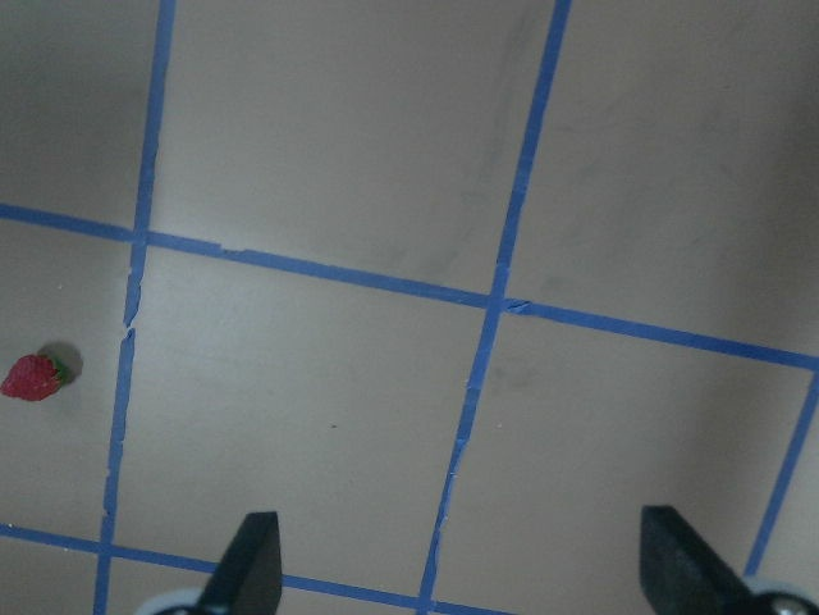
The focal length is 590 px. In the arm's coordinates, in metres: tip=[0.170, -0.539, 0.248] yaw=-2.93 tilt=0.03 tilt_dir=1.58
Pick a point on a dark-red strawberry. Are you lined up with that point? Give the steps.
Dark-red strawberry: pixel (35, 377)
Where the gripper would land: (434, 344)
Error right in the image ≈ -0.268 m
Error up in the image ≈ -0.013 m
Image right, in the arm's axes = (cos(yaw), sin(yaw)) = (cos(-2.93), sin(-2.93)) = (-0.978, -0.210)
Image up, in the arm's axes = (-sin(yaw), cos(yaw)) = (0.210, -0.978)
Move = error right · image right + error up · image up = -0.268 · (-0.978, -0.210) + (-0.013) · (0.210, -0.978) = (0.259, 0.069) m
New position = tip + move = (0.170, -0.539) + (0.259, 0.069) = (0.429, -0.470) m
Length of the move = √(0.259² + 0.069²) = 0.268 m
Lined up (within 0.02 m)? 0.268 ≥ 0.02, so no
